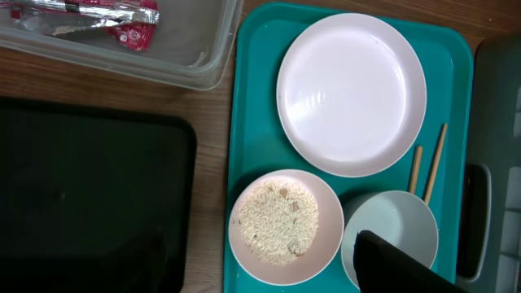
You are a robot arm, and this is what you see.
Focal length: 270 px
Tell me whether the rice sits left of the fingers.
No.
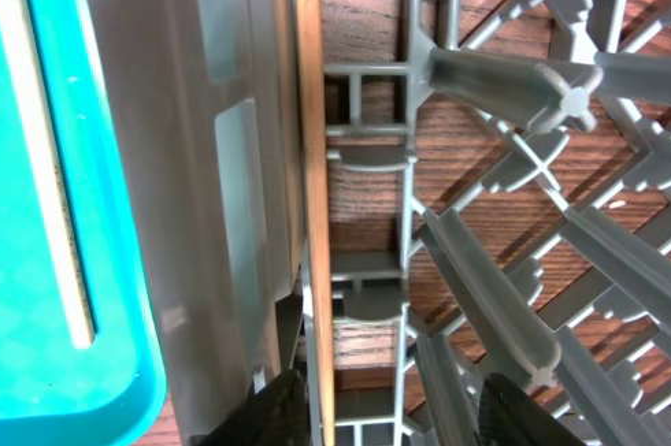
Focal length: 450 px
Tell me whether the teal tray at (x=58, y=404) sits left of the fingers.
Yes.
